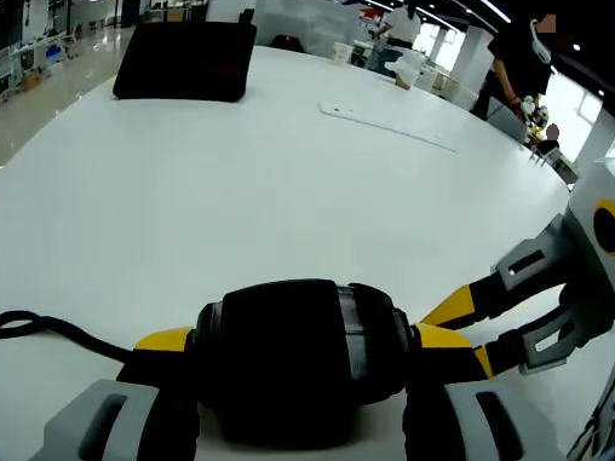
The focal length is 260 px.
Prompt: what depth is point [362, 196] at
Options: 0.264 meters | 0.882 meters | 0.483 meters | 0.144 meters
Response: 0.264 meters

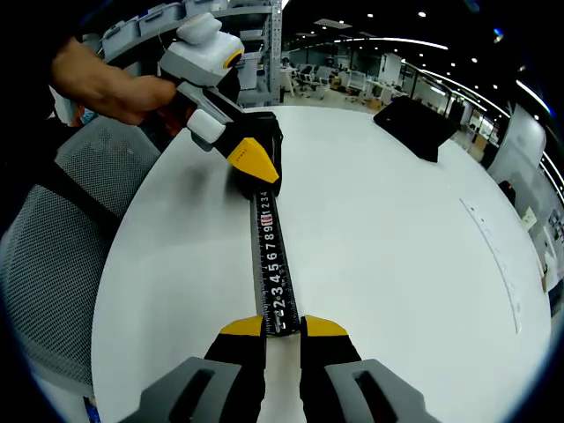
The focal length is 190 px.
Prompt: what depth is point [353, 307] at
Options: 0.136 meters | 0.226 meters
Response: 0.136 meters

